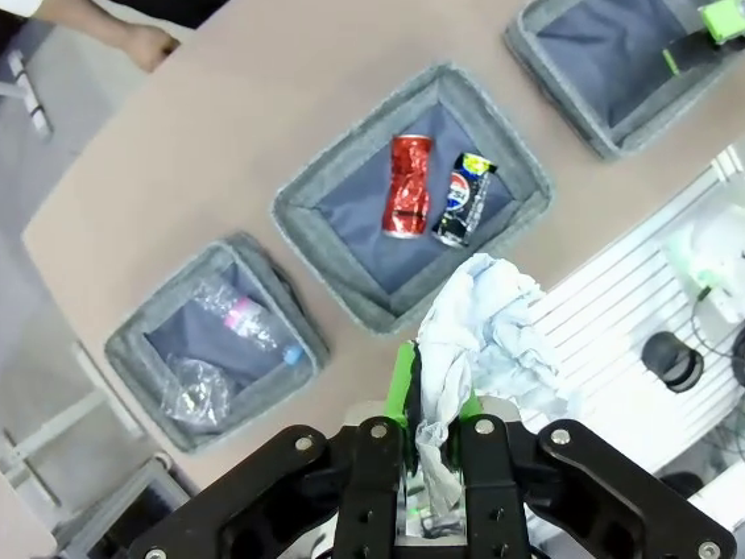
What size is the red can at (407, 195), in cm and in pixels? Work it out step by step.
Real size ≈ 12.5 cm
Edges: (402, 238), (415, 135)
Size in the image = √((415 - 402)² + (238 - 135)²) = 104 px
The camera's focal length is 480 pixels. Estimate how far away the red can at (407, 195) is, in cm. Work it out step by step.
Depth = focal length × real size / size in the image = 480 × 12.5 / 104 = 57.7 cm
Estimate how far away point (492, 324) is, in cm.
14.6
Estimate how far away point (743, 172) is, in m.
0.708
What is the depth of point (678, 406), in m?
0.793
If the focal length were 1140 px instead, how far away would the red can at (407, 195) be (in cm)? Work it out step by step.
Depth = focal length × real size / size in the image = 1140 × 12.5 / 104 = 137.0 cm
